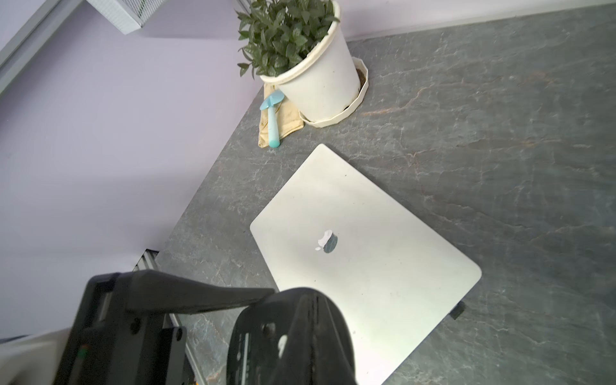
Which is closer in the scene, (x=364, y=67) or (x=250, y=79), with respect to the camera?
(x=364, y=67)

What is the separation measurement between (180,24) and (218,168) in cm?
33.9

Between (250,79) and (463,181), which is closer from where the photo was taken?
(463,181)

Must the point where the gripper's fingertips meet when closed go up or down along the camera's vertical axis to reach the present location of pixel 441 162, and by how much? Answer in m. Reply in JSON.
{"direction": "up", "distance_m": 0.082}

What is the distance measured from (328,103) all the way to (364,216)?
0.204 meters

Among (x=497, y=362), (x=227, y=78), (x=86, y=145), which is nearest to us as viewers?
(x=497, y=362)

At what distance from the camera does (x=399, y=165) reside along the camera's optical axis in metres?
0.330

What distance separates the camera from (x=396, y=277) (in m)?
0.267

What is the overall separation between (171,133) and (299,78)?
0.425 meters

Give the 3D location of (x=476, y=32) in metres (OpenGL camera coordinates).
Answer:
(0.276, 0.239, -0.357)

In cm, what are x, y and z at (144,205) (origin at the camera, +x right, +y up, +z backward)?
(-44.2, -4.7, -57.8)

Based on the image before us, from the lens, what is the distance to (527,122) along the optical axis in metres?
0.266

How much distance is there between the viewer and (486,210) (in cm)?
25.1

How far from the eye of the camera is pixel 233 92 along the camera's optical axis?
654 millimetres

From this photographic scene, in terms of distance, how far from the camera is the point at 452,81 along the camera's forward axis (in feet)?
1.119

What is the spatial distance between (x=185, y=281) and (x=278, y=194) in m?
0.304

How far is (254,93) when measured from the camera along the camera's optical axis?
698mm

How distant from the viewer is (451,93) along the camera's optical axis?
0.334 metres

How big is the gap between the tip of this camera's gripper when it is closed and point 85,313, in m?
0.124

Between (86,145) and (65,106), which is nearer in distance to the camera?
(65,106)

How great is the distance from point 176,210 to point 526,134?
0.762m

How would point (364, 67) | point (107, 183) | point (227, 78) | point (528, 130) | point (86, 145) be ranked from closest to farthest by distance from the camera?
point (528, 130) < point (364, 67) < point (86, 145) < point (107, 183) < point (227, 78)

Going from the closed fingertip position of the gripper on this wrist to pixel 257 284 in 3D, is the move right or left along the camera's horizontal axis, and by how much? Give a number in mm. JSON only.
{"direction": "left", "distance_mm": 91}

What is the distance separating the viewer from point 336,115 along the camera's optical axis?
422 millimetres

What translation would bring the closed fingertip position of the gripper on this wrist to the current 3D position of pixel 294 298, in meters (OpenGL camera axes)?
(-0.009, -0.008, -0.026)

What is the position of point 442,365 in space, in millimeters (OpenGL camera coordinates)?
(135, -168, -218)

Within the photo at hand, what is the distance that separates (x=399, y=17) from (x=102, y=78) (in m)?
0.640
